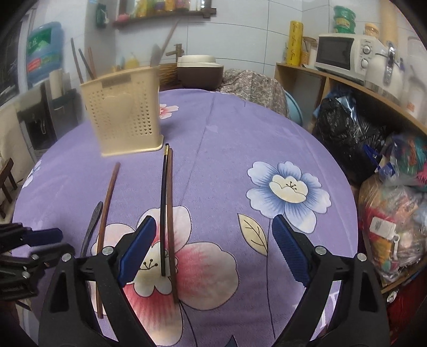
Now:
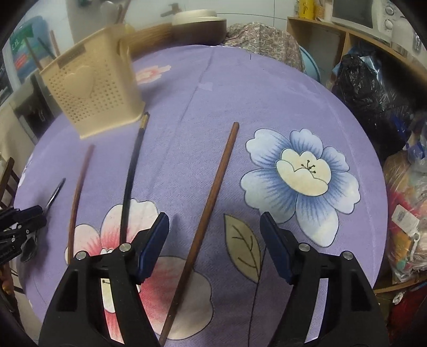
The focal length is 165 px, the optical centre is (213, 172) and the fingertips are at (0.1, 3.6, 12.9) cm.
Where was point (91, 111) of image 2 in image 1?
[120, 134]
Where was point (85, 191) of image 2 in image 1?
[115, 199]
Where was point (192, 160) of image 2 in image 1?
[210, 181]
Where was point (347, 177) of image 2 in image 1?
[320, 192]
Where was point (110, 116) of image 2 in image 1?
[136, 142]
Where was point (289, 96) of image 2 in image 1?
[276, 138]
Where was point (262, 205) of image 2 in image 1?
[262, 208]
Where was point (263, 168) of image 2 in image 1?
[260, 186]
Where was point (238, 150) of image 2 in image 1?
[242, 175]
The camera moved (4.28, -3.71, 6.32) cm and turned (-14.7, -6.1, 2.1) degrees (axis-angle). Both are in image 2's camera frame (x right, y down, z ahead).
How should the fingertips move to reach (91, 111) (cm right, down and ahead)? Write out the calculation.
In image 1: (120, 134)
Lens distortion: too large to triangulate
Depth: about 18.8 cm
Right of the camera: about -18.9 cm
Down from the camera: about -9.3 cm
From the fingertips = (right, down, depth) - fingertips = (-18.9, -9.3, 18.8) - (0.1, 3.6, 12.9) = (-19.0, -12.9, 5.9) cm
If I closed now, would that point be between the fingertips? no
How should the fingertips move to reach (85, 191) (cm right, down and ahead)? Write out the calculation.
In image 1: (115, 199)
Lens distortion: too large to triangulate
Depth: about 15.6 cm
Right of the camera: about -15.8 cm
Down from the camera: about 2.4 cm
From the fingertips = (right, down, depth) - fingertips = (-15.8, 2.4, 15.6) - (0.1, 3.6, 12.9) = (-15.9, -1.2, 2.7) cm
If I closed now, would that point be between the fingertips? no
